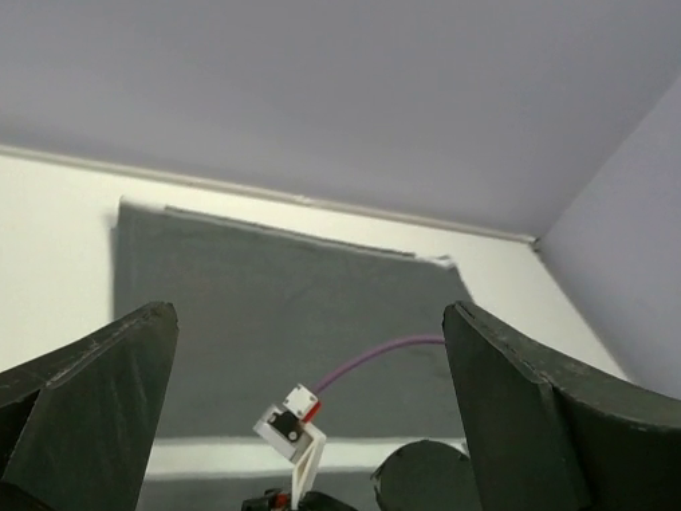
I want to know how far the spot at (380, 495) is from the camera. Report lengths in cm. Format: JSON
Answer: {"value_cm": 28.5}
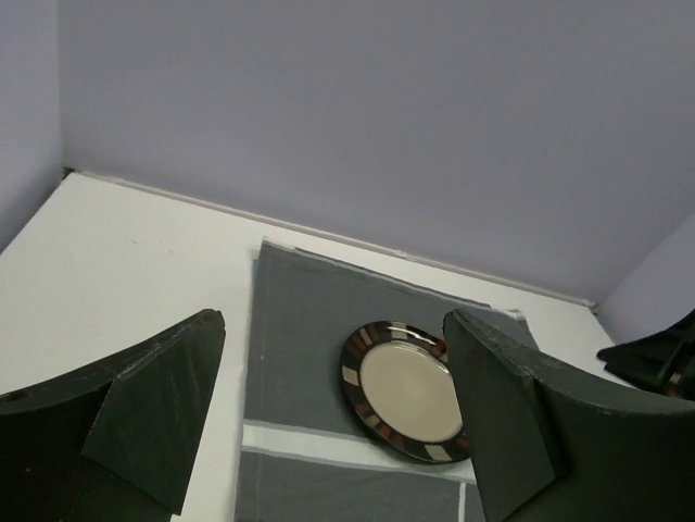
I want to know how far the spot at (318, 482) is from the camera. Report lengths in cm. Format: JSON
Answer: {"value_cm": 44.0}
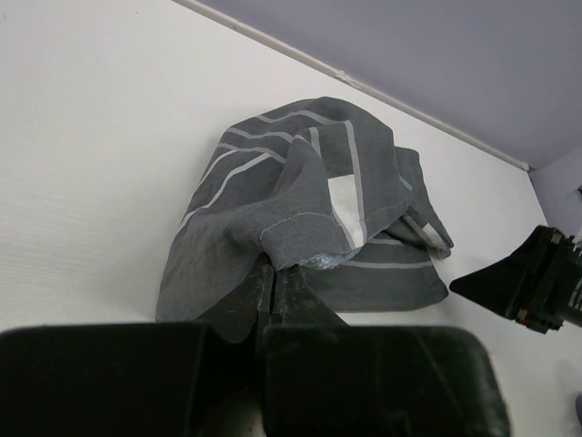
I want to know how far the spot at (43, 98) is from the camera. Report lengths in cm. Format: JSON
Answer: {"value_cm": 29.8}
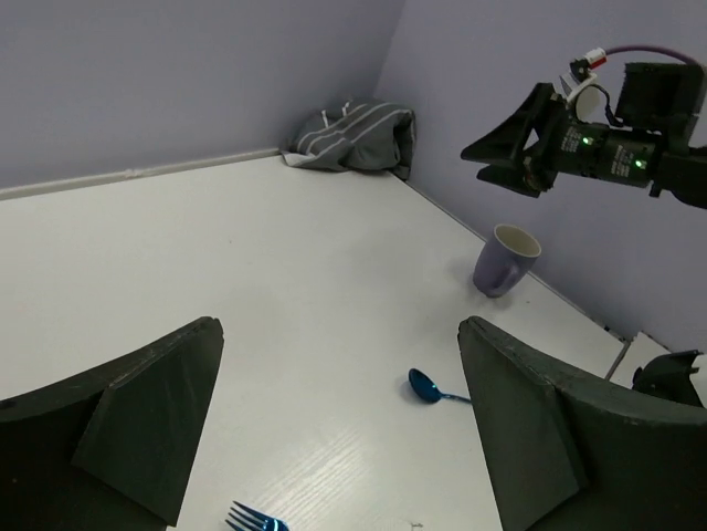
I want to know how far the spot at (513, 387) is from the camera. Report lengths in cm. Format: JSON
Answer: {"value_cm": 9.7}
